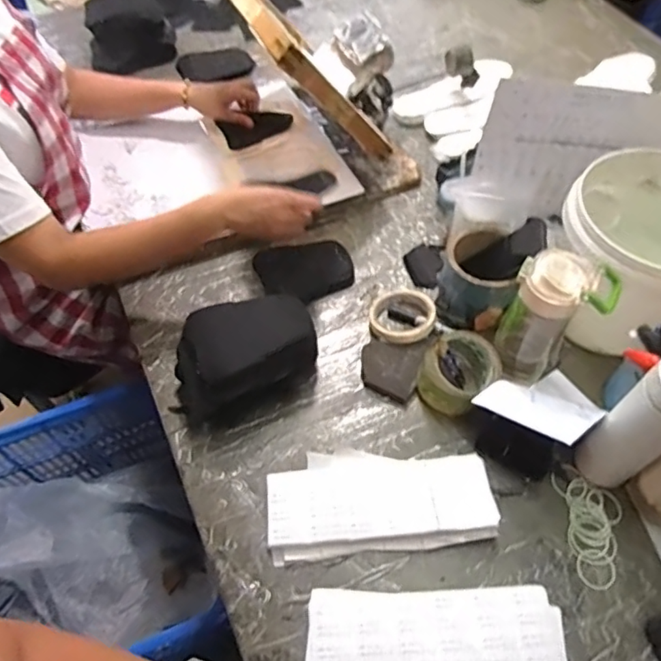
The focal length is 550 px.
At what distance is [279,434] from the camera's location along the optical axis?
0.699 meters

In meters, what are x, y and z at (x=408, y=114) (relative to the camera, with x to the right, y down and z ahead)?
(0.151, -0.418, 1.064)

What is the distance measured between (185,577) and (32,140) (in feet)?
2.629

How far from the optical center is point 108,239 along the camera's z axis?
68.5 cm

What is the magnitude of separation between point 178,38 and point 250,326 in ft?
2.631

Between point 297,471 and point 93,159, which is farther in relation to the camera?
point 93,159

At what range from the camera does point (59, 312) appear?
2.897 ft

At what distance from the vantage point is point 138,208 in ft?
2.959

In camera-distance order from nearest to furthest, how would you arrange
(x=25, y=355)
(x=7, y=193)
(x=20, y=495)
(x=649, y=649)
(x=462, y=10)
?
1. (x=649, y=649)
2. (x=7, y=193)
3. (x=20, y=495)
4. (x=25, y=355)
5. (x=462, y=10)

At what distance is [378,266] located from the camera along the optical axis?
0.859m

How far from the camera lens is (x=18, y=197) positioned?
0.664 m

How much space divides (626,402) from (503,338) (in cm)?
17.7

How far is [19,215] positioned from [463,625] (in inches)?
26.82

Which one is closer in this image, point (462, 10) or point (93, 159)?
point (93, 159)

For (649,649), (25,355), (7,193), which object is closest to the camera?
(649,649)

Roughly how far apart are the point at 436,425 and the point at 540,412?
0.469 feet

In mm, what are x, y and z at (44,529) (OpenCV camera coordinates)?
(-446, 310, 854)

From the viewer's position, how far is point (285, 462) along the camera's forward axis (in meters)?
0.677

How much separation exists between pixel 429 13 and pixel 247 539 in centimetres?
120.0

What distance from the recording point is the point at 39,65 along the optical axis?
0.808 m

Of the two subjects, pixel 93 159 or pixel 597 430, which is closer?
pixel 597 430

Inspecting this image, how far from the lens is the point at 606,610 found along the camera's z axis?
1.910 ft

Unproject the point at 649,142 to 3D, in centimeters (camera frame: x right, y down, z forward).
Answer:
(41.9, -24.7, 72.2)
